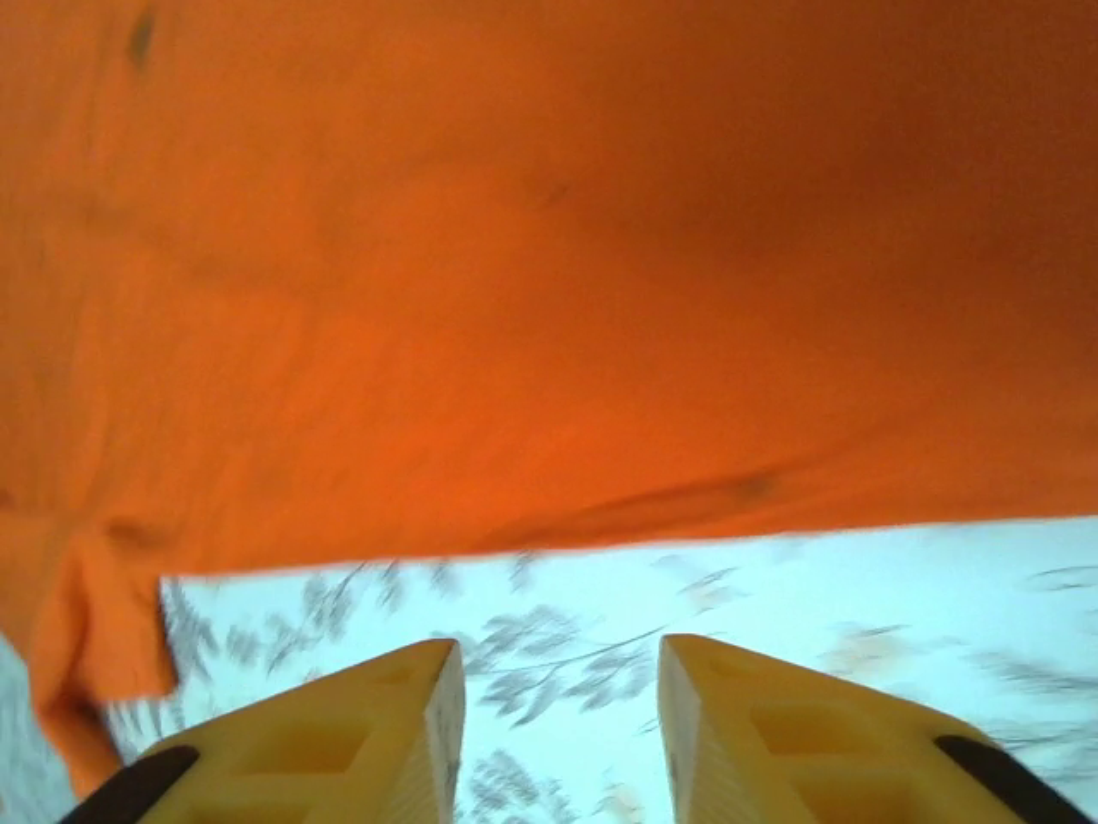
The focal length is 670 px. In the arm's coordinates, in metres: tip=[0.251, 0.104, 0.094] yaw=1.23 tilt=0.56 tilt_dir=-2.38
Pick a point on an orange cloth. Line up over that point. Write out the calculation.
Orange cloth: at (380, 278)
Spot straight below the gripper: (722, 497)
Gap right in the picture ~ -0.099 m
Gap up in the picture ~ 0.054 m
Picture right, in the arm's axes = (cos(yaw), sin(yaw)) = (cos(1.23), sin(1.23)) = (0.334, 0.942)
Picture up, in the arm's axes = (-sin(yaw), cos(yaw)) = (-0.942, 0.334)
Move = gap right * picture right + gap up * picture up = -0.099 * (0.334, 0.942) + 0.054 * (-0.942, 0.334) = (-0.084, -0.075) m
Goal = tip + move = (0.251, 0.104) + (-0.084, -0.075) = (0.167, 0.029) m
Length of the move = sqrt((-0.084)**2 + (-0.075)**2) = 0.113 m
Already lined up (within 0.02 m)? 0.113 >= 0.02, so no
